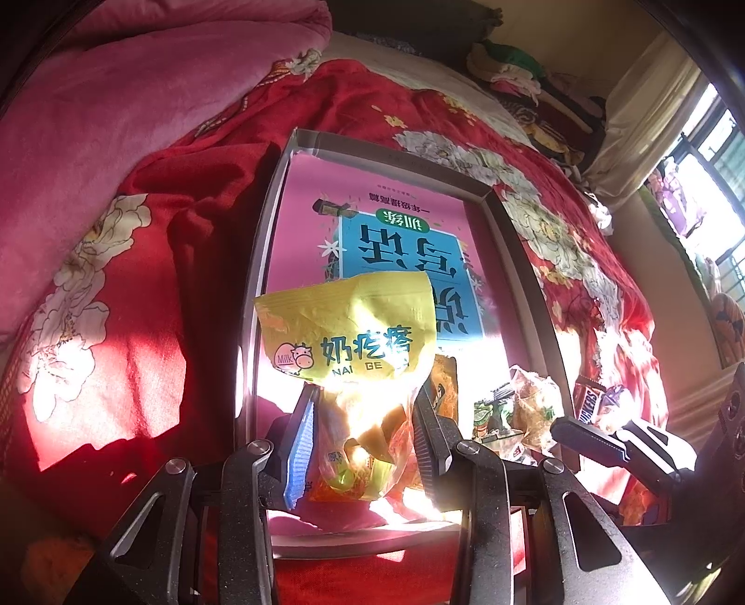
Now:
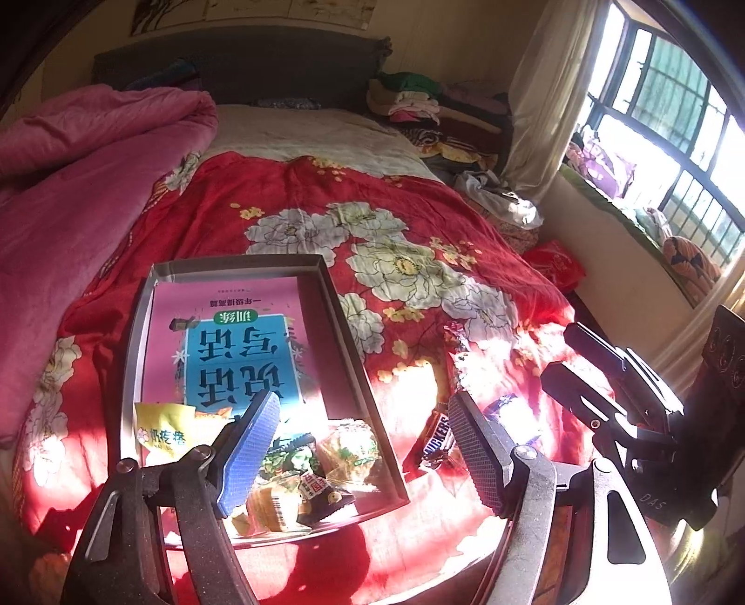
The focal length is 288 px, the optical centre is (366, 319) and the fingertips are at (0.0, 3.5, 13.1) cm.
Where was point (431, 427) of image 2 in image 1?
[579, 398]
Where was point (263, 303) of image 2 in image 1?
[432, 216]
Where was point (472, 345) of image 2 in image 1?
[601, 327]
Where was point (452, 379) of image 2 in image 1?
[592, 355]
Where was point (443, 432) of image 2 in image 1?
[590, 405]
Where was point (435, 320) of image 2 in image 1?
[579, 293]
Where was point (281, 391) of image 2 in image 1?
[465, 325]
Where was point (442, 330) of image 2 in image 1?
[586, 304]
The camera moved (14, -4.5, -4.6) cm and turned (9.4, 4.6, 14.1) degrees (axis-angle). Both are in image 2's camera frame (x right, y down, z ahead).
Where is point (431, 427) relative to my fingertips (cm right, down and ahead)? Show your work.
Match in image 1: (579, 398)
Lens distortion: too large to triangulate
Depth ≈ 26.6 cm
Right of the camera ≈ 6.4 cm
Down from the camera ≈ 10.8 cm
Offset = (right, down, depth) - fingertips = (6.4, 10.8, 26.6) - (0.0, 3.5, 13.1) = (6.4, 7.3, 13.5) cm
Between the fingers? no
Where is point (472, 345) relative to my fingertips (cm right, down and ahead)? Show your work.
Match in image 1: (601, 327)
Lens distortion: too large to triangulate
Depth ≈ 34.4 cm
Right of the camera ≈ 13.3 cm
Down from the camera ≈ 3.3 cm
Offset = (right, down, depth) - fingertips = (13.3, 3.3, 34.4) - (0.0, 3.5, 13.1) = (13.3, -0.2, 21.3) cm
Between the fingers? no
